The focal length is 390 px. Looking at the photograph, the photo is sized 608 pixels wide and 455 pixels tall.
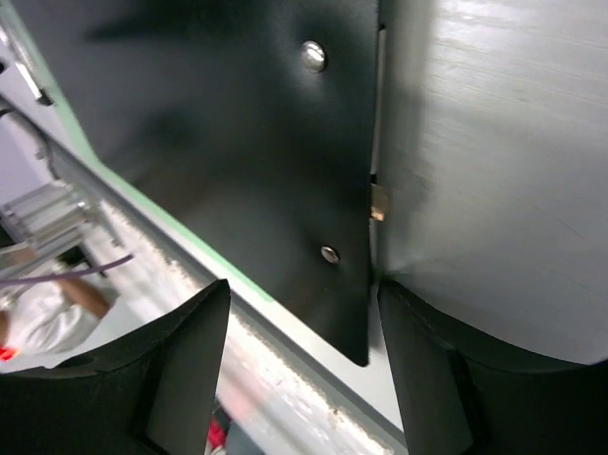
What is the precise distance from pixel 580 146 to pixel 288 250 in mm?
116

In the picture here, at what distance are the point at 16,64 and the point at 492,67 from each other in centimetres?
45.4

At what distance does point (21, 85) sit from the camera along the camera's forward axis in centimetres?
42.7

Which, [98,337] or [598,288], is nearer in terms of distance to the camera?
[598,288]

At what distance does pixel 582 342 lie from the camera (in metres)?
0.097

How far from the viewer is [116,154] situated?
29.1 cm

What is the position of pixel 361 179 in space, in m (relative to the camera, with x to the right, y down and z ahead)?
(0.016, -0.013, 0.107)

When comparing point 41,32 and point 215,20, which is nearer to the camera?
point 215,20

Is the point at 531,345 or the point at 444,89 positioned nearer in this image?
the point at 444,89

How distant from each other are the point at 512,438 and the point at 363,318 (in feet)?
0.312

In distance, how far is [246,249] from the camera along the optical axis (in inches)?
8.12

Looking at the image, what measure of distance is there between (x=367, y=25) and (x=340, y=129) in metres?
0.028

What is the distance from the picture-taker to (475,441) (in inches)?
2.61

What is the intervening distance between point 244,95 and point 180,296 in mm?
370

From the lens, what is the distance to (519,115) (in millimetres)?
77

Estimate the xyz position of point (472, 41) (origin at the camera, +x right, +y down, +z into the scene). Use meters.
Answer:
(0.033, -0.037, 0.075)

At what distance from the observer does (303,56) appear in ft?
0.316

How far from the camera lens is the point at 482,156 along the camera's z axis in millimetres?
88

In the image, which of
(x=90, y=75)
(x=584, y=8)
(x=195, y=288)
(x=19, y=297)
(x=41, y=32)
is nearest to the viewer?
(x=584, y=8)

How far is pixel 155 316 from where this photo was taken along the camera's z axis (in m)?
0.787

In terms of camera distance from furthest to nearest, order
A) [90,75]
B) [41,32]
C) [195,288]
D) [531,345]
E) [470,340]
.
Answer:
1. [195,288]
2. [41,32]
3. [90,75]
4. [531,345]
5. [470,340]

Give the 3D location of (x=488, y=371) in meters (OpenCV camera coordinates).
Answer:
(0.030, 0.023, 0.061)

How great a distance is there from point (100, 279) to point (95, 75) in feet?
5.683
